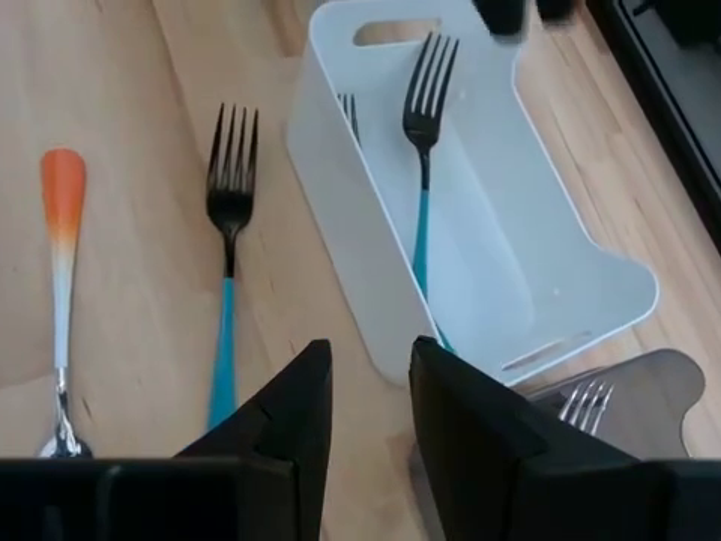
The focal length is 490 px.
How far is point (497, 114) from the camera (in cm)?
31.0
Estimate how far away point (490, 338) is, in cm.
29.7
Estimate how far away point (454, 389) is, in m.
0.08
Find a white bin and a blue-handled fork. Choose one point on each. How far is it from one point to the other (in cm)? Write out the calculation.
White bin: pixel (535, 293), depth ≈ 31.5 cm
Blue-handled fork: pixel (232, 172), depth ≈ 27.8 cm
Offset in the image plane ≈ 20.2 cm
Depth offset = 31.5 - 27.8 = 3.7 cm
Total distance = √(offset in the image plane² + depth offset²) = √(20.2² + 3.7²) = 20.5 cm
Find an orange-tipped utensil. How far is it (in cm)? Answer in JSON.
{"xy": [60, 164], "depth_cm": 24.6}
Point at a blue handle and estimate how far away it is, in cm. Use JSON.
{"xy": [224, 383], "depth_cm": 24.1}
